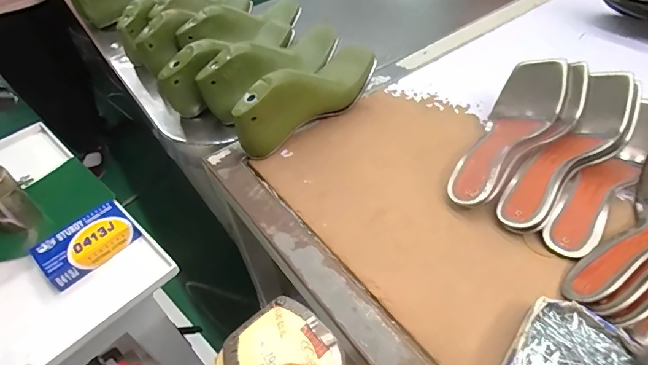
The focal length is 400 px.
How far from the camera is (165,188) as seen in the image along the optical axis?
5.011ft

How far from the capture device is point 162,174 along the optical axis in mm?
1514

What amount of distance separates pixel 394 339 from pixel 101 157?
5.127 ft

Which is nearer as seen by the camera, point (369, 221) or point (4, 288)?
point (369, 221)

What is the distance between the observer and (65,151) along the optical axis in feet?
2.73

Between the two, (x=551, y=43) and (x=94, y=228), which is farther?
(x=551, y=43)

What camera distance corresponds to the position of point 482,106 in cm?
56.6

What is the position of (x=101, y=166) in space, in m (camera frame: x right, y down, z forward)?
(-0.865, -0.063, 1.564)

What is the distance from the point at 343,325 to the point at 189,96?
1.298 feet

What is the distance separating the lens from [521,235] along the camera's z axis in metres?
0.41

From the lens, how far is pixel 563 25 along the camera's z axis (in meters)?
0.69

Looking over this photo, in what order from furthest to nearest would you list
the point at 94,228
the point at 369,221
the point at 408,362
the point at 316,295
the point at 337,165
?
the point at 94,228 > the point at 337,165 > the point at 369,221 > the point at 316,295 > the point at 408,362

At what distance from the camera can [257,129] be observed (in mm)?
489

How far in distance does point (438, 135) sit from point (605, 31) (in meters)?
0.40

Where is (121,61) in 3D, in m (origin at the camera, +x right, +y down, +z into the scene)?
(-0.387, -0.231, 0.769)

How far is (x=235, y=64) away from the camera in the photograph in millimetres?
546

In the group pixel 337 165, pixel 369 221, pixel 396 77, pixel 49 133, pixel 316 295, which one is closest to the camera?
pixel 316 295

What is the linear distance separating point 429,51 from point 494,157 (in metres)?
0.29

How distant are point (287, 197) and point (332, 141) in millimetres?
110

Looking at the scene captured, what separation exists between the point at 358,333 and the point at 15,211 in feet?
1.64

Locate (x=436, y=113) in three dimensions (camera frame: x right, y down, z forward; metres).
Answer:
(0.158, -0.097, 0.564)

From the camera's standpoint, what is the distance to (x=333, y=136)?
1.783 ft

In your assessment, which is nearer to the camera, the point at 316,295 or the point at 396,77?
the point at 316,295
